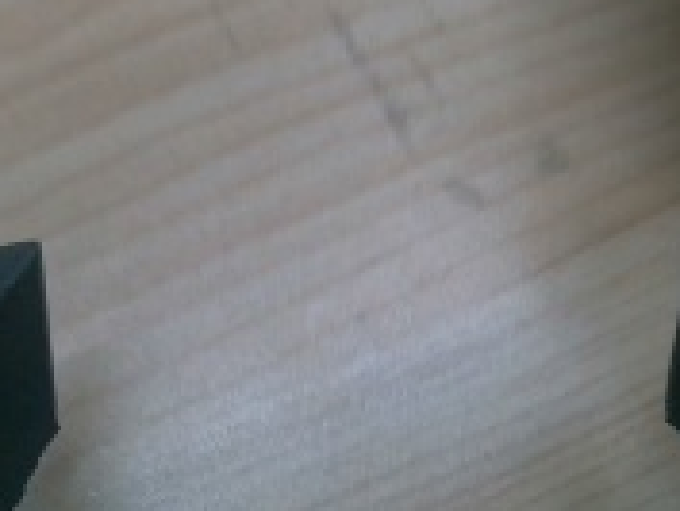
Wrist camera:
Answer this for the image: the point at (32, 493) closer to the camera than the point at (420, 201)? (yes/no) yes
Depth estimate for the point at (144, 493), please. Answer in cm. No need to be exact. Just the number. 11
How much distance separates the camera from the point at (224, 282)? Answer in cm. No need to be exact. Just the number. 12
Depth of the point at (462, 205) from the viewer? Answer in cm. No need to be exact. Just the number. 13
